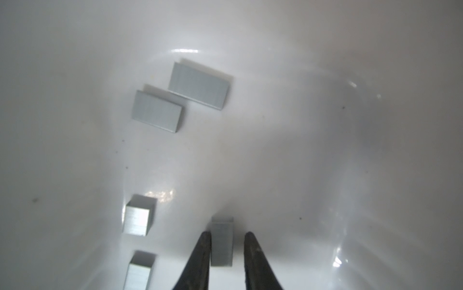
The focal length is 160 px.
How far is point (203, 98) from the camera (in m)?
0.079
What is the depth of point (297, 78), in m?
0.081
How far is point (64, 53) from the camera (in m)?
0.074
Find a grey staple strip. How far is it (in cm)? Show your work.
Location: (196, 86)
Edge pixels: (171, 76), (225, 96)
Size in pixels = sqrt((225 - 171)^2 + (96 - 76)^2) = 58 px
True size ≈ 2.7 cm
Depth = focal length * true size / size in pixels = 160 * 2.7 / 58 = 7.4 cm
